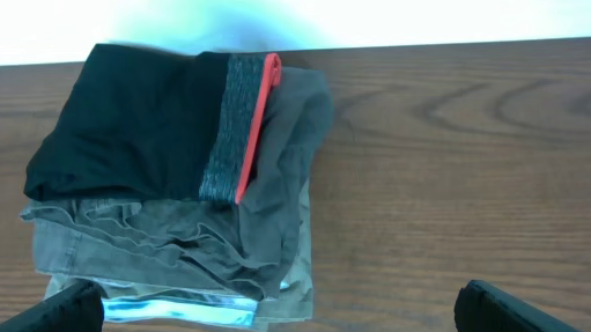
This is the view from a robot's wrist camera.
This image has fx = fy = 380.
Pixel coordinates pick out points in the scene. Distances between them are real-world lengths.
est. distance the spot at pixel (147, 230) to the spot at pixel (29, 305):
0.173 meters.
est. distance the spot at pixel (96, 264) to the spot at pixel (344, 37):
0.394 meters.
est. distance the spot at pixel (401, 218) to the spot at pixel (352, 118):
0.138 meters.
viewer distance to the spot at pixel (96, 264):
0.348 meters.
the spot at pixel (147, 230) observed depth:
0.367 meters.
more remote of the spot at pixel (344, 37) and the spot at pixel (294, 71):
The spot at pixel (344, 37).
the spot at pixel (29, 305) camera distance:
0.396 meters.
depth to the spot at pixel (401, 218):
0.436 meters.
